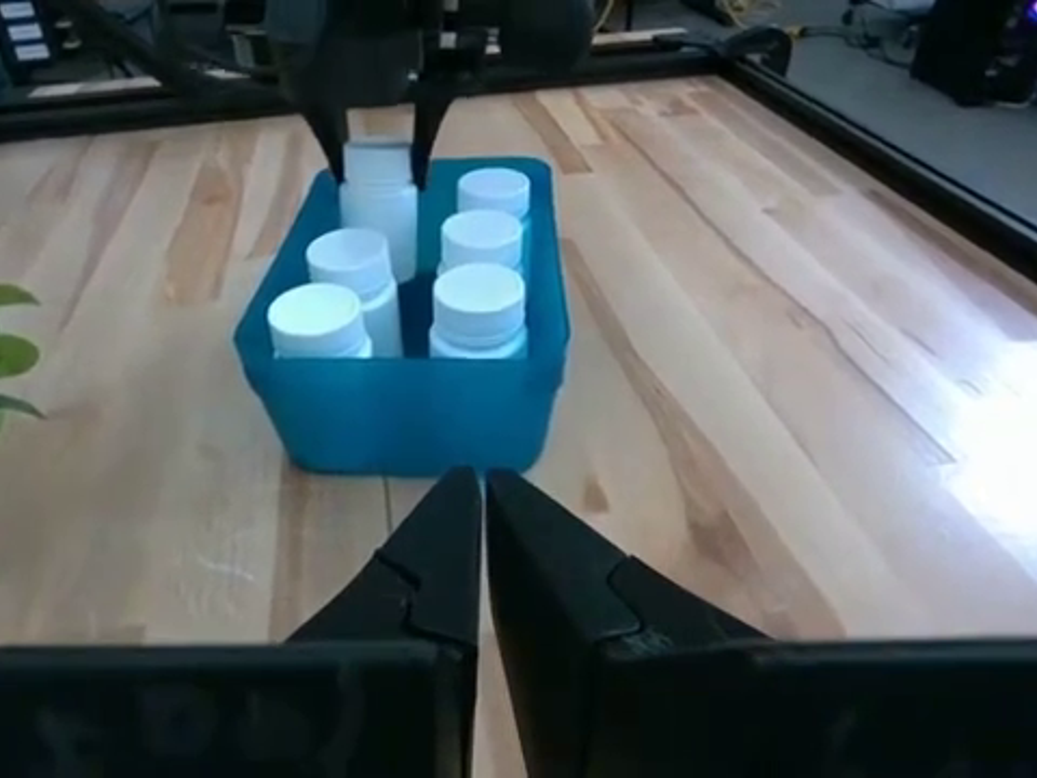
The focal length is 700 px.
(1) Measure the width of the cap at 314,312 from the image. A rough figure will do.
Solution: 0.04 m.
(2) What's the camera depth reading for the bottle at 478,331? A rough figure will do.
Solution: 0.26 m.
